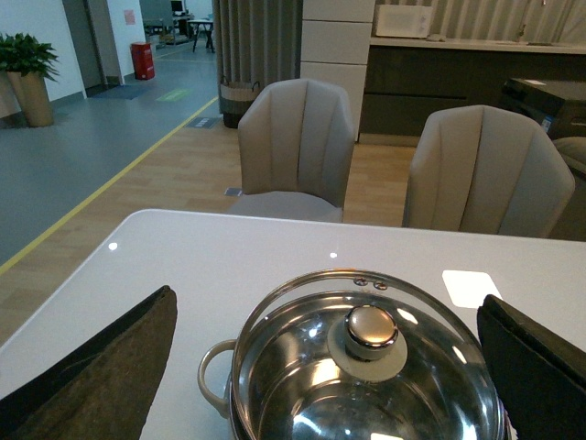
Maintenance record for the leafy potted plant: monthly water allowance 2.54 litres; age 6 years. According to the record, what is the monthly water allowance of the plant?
2.54 litres
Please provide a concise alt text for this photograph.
A shiny metal pot with a lid stands on a white table, with upholstered chairs behind it.
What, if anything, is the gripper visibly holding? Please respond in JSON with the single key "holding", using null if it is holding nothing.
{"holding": null}
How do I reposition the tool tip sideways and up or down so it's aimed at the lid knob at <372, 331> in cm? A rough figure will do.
6 to the right, then 16 down
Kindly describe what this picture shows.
The picture shows an indoor space in which two dark gripper fingers frame a lidded metal pot on a white table, with padded chairs, a counter and a grey-floored walkway in the background.
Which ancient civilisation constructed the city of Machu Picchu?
The Inca civilisation
